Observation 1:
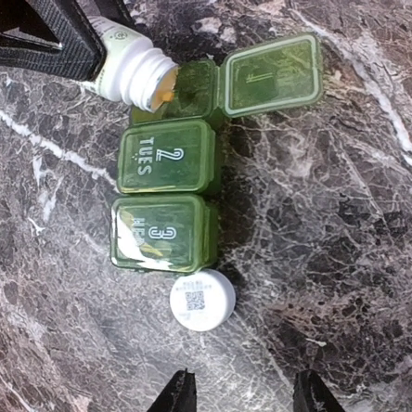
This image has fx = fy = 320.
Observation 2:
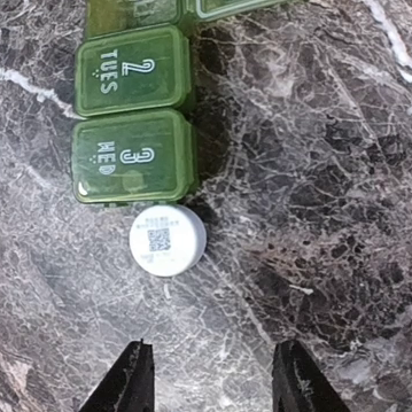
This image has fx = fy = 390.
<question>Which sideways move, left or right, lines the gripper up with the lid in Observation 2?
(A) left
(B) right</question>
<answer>A</answer>
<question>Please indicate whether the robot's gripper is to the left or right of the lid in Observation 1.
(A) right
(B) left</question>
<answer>B</answer>
